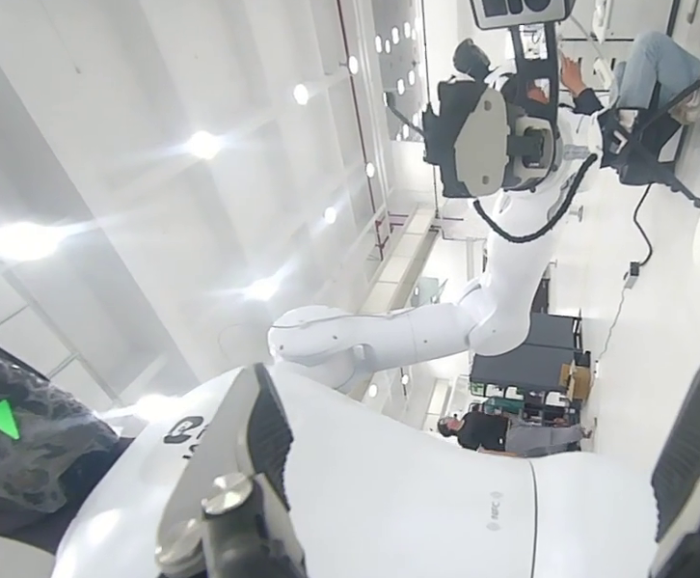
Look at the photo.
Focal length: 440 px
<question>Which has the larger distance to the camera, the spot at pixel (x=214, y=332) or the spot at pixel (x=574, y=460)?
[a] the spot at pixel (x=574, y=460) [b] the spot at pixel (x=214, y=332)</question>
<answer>[b]</answer>
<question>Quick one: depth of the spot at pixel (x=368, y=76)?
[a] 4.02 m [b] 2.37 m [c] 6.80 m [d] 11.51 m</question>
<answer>[c]</answer>
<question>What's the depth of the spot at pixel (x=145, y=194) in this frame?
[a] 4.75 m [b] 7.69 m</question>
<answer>[a]</answer>
